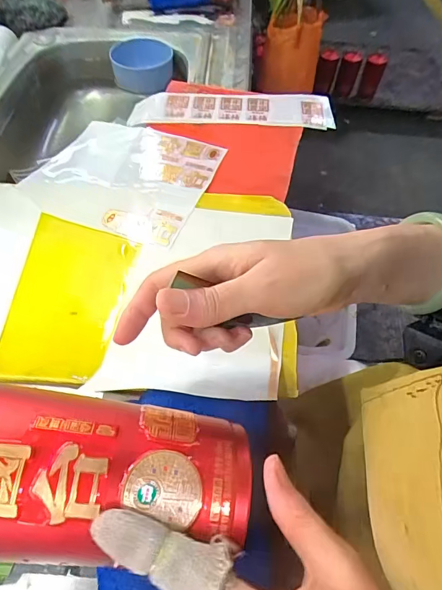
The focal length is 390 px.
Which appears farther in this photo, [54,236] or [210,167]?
[210,167]

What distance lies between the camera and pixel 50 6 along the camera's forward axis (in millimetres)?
739

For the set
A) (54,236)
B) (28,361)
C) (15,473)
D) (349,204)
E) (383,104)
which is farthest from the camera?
(383,104)

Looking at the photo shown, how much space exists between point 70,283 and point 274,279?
0.269m

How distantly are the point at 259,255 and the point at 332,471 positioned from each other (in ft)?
0.962

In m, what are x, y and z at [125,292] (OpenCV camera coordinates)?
(-0.096, -0.003, 0.387)

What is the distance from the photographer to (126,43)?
0.707m

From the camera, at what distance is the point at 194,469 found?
0.198 m

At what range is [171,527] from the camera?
0.612 ft

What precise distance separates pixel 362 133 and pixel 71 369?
1909 millimetres

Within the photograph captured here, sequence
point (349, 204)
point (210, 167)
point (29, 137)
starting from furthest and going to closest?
1. point (349, 204)
2. point (29, 137)
3. point (210, 167)

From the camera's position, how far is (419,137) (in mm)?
1939

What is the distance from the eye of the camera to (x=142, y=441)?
0.201m

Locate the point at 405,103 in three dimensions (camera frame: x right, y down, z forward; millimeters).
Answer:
(971, -1008, 2034)

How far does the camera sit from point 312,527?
0.645 ft

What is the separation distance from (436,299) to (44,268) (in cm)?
36.8

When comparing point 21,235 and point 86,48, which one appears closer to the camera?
point 21,235

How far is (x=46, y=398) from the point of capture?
0.225 m

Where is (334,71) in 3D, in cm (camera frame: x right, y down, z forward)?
(54.3, -106.9, 184.2)

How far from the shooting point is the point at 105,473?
188 mm

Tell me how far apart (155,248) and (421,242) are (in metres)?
0.265

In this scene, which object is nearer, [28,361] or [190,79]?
[28,361]

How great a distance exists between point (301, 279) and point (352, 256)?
0.127 feet
